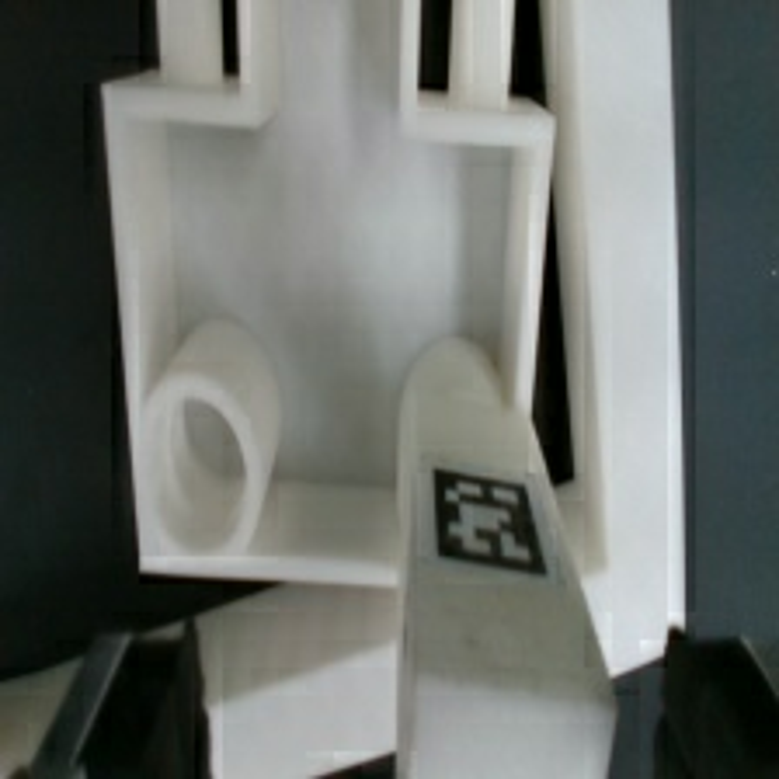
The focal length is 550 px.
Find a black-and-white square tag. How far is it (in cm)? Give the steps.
Pixel: (481, 519)
Edge pixels: (436, 512), (535, 530)
Size in the image = √((535 − 436)² + (530 − 512)²) = 101 px
Actual size ≈ 1.9 cm
Distance from the camera = focal length × actual size / size in the image = 550 × 1.9 / 101 = 10.3 cm
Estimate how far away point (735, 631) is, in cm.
18.5
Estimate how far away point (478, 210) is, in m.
0.156
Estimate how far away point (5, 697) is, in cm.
18.4
